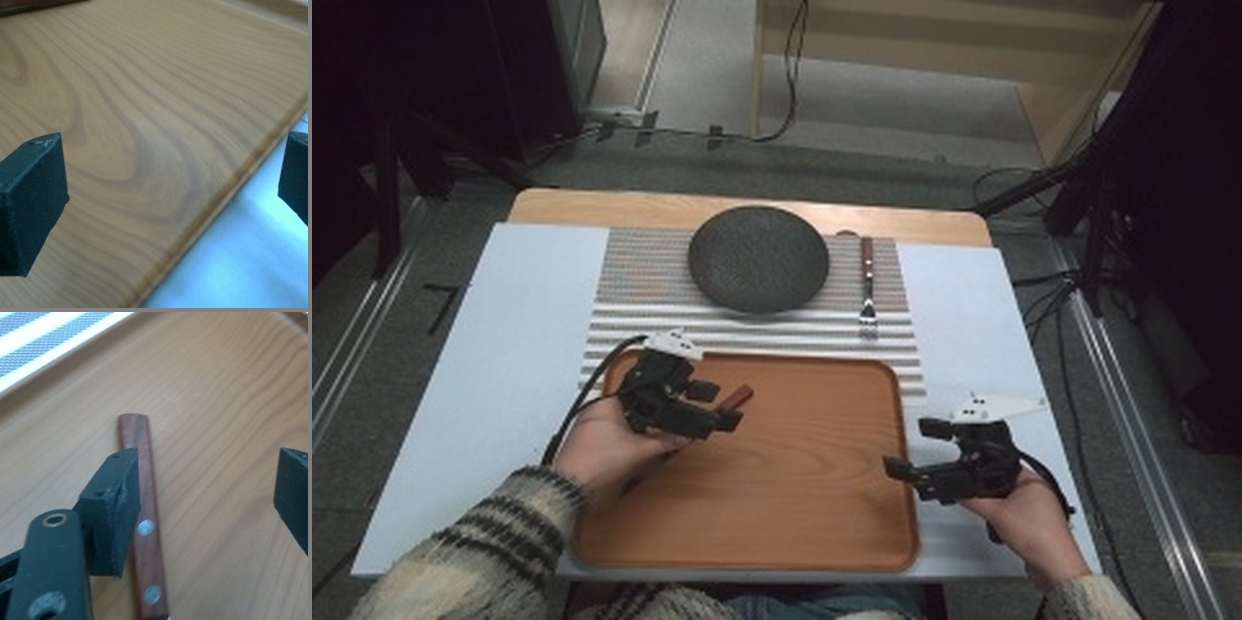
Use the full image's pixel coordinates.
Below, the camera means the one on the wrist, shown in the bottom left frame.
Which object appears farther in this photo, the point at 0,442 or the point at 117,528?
the point at 0,442

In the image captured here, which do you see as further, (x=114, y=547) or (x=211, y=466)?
(x=211, y=466)

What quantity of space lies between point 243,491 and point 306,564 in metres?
0.053

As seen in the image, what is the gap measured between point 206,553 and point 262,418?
0.101 metres

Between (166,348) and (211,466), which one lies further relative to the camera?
(166,348)

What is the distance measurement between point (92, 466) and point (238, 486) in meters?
0.081

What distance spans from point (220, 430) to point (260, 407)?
42mm

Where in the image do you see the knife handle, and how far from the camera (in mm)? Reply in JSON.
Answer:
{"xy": [144, 524], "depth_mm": 132}

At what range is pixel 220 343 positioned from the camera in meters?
0.205

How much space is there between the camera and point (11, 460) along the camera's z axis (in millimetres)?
135

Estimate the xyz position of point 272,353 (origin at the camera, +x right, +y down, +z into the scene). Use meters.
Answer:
(0.096, -0.091, 0.216)

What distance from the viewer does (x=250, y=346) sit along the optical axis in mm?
213

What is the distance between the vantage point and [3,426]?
0.458ft

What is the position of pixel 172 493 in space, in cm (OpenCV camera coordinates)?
(1.0, 1.5, 14.6)

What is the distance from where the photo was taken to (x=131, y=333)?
0.605 ft

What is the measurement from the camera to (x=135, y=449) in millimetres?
101

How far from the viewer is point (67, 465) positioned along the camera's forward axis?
140 mm

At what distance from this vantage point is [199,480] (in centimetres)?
15.3
